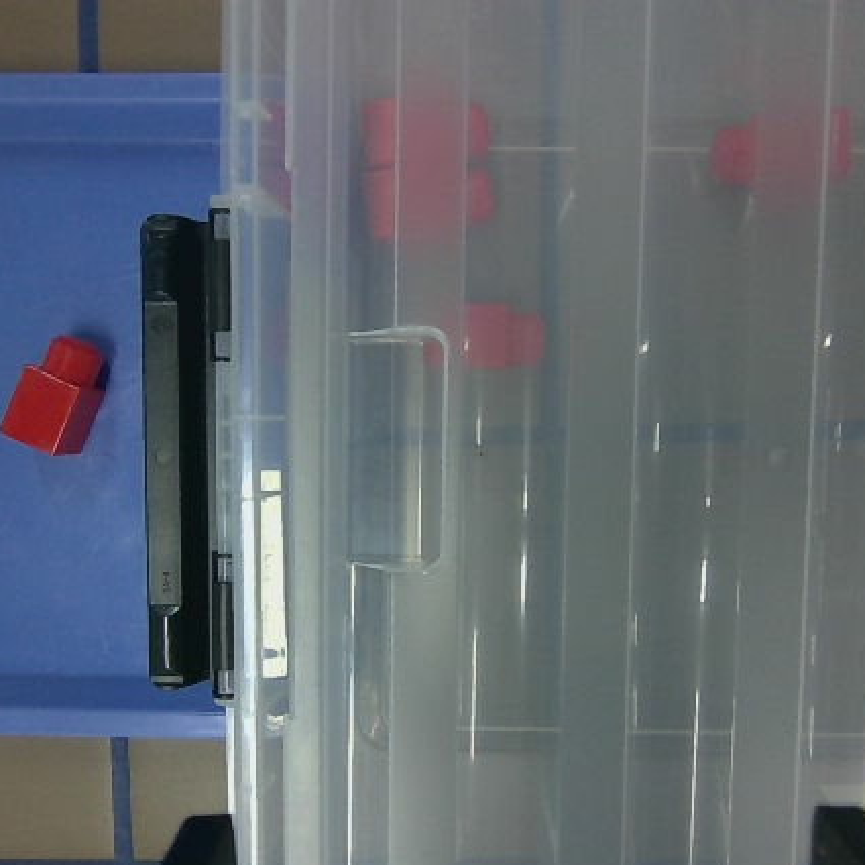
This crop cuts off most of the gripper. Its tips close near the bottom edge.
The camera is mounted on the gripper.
(1) Which way is the small red plastic block @ (x=58, y=397) from the hand, and how far along each of the hand's axes? Roughly is fine. Spell it out.
Solution: left: eight inches, then up: three inches, then forward: twelve inches
